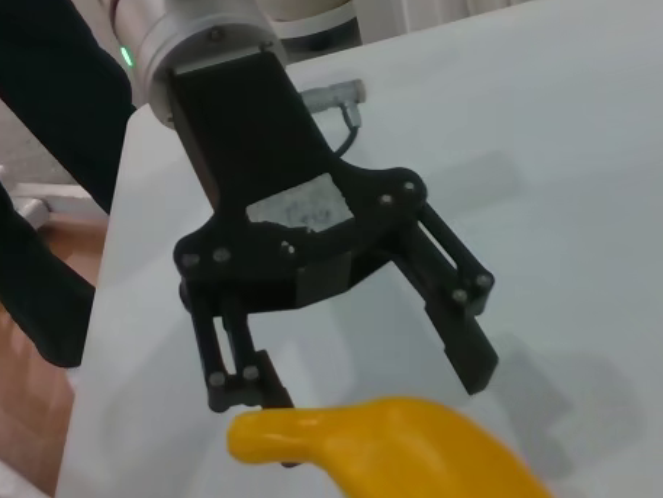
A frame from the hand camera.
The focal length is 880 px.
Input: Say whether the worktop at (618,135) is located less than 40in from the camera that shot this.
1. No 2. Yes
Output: 2.
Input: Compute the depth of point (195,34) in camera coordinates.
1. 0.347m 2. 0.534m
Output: 1.
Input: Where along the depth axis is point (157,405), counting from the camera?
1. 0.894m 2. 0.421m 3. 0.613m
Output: 2.
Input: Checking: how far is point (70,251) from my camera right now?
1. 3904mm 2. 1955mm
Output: 2.
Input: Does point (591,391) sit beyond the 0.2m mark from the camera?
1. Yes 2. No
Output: 1.
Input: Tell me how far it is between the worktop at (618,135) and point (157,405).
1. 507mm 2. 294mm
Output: 2.
